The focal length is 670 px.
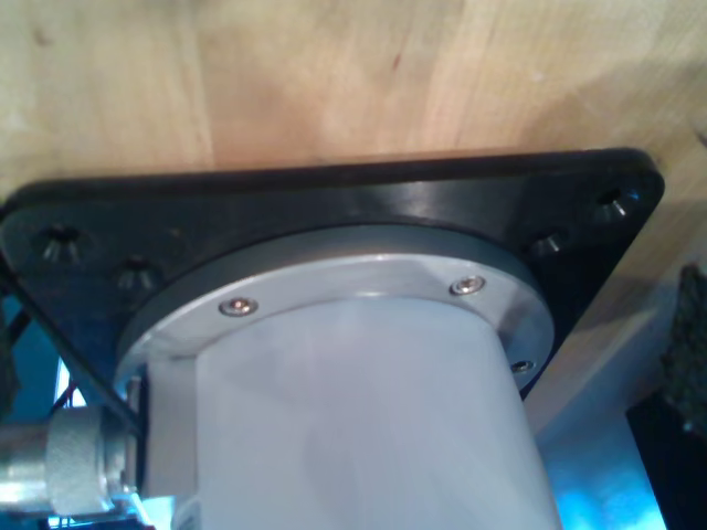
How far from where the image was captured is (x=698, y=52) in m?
0.126

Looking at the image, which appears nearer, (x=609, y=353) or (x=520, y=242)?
(x=520, y=242)

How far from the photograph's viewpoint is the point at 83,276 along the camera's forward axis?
0.141 m

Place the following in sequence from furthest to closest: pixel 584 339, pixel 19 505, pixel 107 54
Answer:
pixel 584 339, pixel 19 505, pixel 107 54

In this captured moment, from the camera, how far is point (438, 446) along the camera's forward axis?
0.135m

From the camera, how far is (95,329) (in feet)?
0.518

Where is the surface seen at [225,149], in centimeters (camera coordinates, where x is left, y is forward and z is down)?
(2.3, 12.6, -2.2)

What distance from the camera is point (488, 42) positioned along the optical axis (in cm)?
11.6

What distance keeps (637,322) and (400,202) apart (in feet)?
0.378

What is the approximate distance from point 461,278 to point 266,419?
5.2cm

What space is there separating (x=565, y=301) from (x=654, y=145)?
0.053m

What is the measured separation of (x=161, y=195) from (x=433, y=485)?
0.075 meters

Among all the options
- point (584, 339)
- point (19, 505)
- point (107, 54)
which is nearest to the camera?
point (107, 54)

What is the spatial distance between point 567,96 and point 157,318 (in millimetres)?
95

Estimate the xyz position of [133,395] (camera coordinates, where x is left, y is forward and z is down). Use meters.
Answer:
(0.049, 0.151, 0.028)

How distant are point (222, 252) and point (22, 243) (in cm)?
3.8

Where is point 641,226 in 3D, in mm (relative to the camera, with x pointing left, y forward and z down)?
(-68, 158, -10)

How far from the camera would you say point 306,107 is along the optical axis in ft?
0.396

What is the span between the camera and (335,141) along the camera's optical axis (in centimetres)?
12.8

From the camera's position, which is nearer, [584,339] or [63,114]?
[63,114]

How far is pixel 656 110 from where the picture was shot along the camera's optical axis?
13.6 centimetres

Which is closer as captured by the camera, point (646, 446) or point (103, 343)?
point (103, 343)

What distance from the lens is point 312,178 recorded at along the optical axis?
13.1cm
